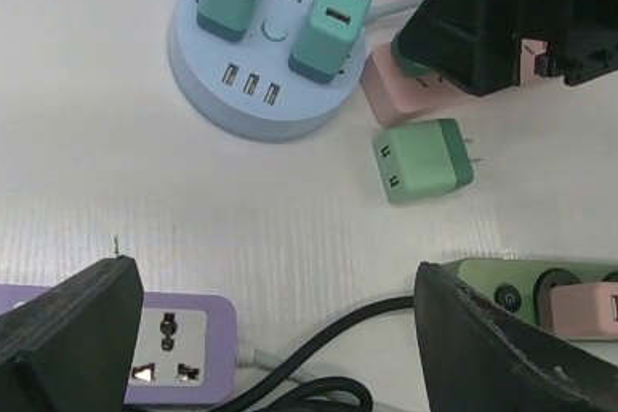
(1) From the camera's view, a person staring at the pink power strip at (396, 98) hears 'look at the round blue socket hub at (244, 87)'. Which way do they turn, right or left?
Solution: left
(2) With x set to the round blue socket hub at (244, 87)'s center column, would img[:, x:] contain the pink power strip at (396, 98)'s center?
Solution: yes
